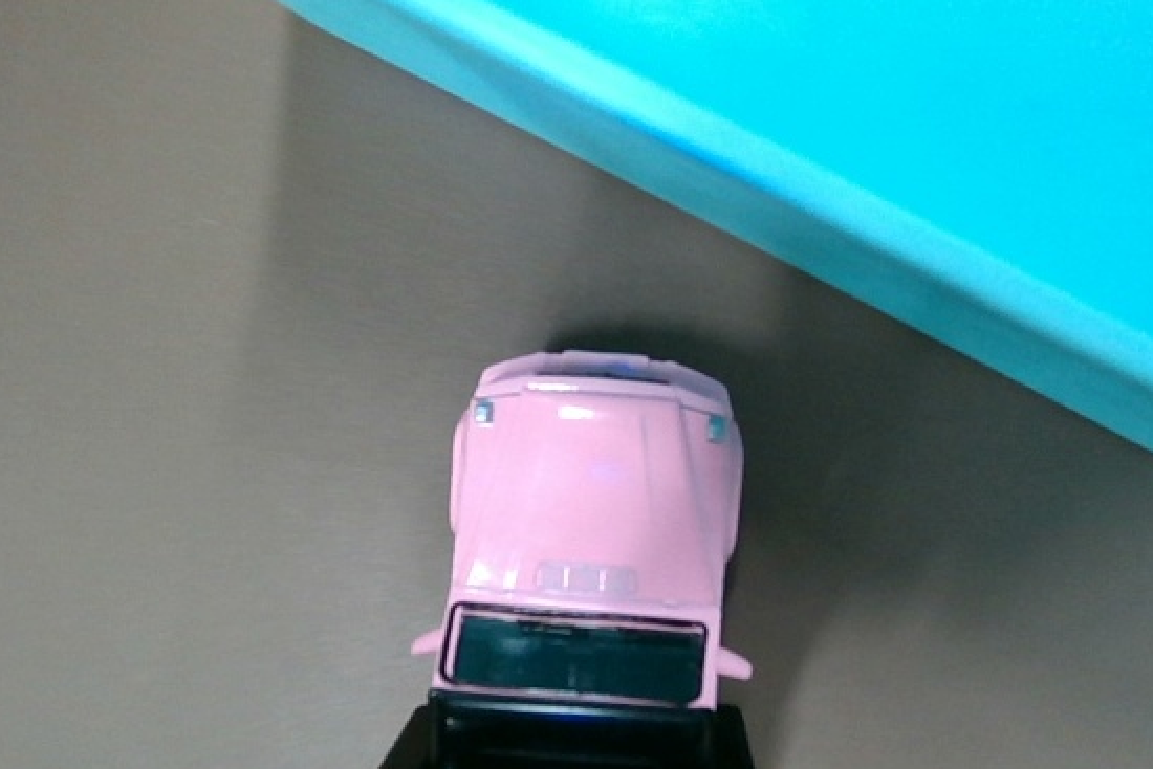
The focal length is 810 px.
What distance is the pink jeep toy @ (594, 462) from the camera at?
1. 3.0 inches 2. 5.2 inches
2
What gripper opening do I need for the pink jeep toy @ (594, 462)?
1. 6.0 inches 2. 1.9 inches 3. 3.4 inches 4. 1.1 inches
2
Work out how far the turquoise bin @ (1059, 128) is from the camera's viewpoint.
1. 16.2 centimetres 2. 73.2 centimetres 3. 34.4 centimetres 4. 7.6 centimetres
1
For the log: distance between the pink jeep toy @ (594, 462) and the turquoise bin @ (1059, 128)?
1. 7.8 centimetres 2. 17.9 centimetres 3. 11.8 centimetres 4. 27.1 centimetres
3
